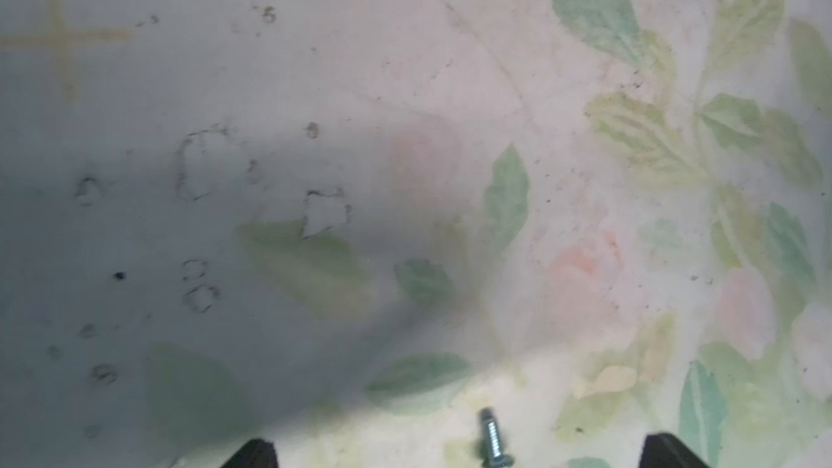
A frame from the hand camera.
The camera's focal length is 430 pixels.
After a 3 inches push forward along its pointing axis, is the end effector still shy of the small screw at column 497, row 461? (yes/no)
No.
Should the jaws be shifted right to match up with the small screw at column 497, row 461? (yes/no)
Yes.
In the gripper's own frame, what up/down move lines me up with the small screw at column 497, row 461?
Down: 2.3 inches.
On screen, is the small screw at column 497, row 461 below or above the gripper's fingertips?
Below.
